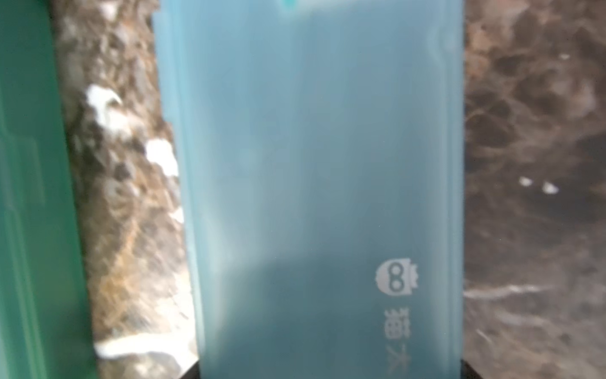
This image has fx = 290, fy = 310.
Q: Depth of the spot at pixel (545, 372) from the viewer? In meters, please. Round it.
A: 0.09 m
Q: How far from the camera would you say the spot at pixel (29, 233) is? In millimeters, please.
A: 84 mm
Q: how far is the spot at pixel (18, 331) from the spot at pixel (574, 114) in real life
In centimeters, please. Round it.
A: 17 cm
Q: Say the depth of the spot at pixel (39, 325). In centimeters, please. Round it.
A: 9 cm
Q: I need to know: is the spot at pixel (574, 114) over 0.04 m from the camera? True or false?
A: true
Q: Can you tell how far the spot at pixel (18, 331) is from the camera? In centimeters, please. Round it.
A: 8 cm
